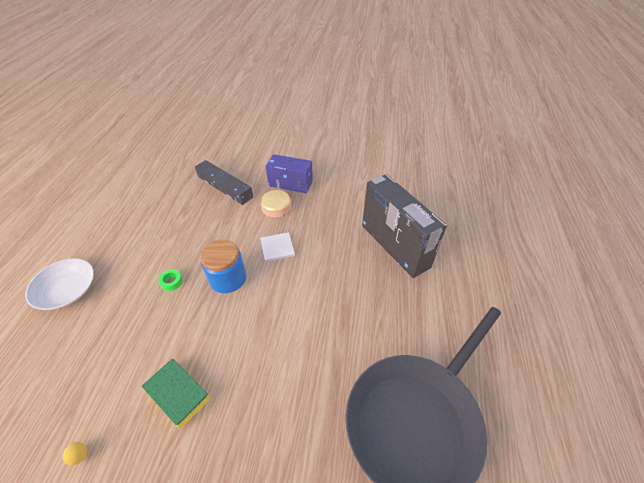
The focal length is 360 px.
Operator: When you look at this picture and think about how far things are from the camera, which would you say is nearer, the jar at column 223, row 266 or the pan at column 419, row 419?
Robot: The pan
Operator: When you look at this picture and think about how far things are from the camera, which would you say is nearer, the point at column 407, row 429 or the can at column 276, row 204?
Robot: The point at column 407, row 429
Operator: When you look at this picture and think about how far things are from the camera, which would you say is nearer, the point at column 101, row 22 or the bowl at column 59, row 284?
Robot: The bowl at column 59, row 284
Operator: When you look at this picture and think about how far things are from the camera, which would you say is nearer, the point at column 225, row 255 or the point at column 236, row 231?
Robot: The point at column 225, row 255
